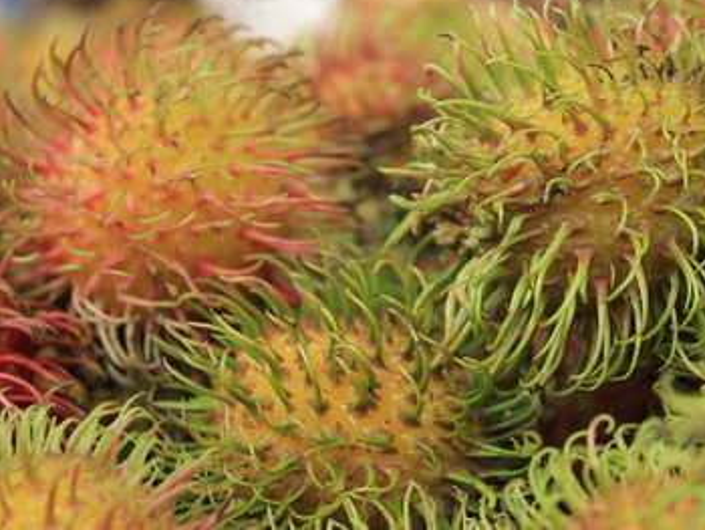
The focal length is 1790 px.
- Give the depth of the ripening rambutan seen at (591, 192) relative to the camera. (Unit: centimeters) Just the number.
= 24.7
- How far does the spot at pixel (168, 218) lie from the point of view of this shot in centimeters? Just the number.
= 26.4
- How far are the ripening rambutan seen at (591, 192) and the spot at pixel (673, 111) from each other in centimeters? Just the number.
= 1.7
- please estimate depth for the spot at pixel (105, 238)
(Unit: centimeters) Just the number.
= 26.5
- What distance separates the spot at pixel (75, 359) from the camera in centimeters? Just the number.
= 26.8
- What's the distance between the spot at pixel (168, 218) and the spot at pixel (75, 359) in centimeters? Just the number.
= 2.6
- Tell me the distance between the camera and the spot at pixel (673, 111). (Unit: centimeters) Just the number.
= 25.0
